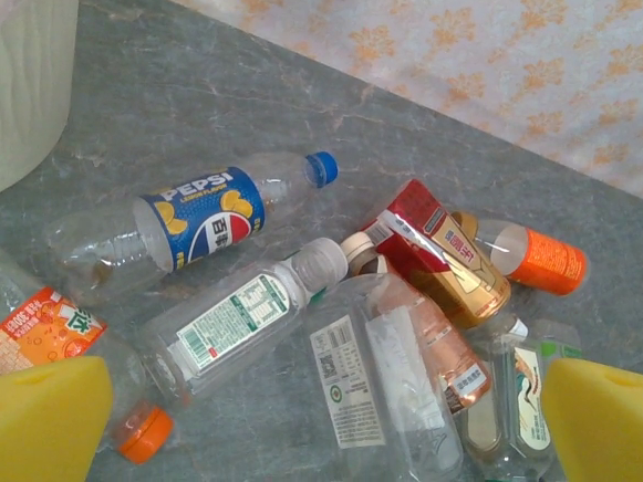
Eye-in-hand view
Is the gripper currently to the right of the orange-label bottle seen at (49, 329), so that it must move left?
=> Yes.
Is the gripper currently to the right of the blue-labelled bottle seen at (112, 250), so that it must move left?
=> Yes.
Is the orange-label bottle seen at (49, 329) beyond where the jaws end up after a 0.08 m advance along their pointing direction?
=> Yes.
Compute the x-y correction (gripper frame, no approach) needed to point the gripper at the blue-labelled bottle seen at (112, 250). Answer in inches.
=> 5.2 in to the left and 2.5 in down.
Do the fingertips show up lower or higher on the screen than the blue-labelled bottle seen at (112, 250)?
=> Lower.
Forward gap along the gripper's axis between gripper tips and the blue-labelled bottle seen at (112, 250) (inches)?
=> Roughly 6.4 in.
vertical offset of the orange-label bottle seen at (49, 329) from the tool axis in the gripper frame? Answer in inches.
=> 3.3 in down.
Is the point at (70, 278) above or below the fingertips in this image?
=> Above.
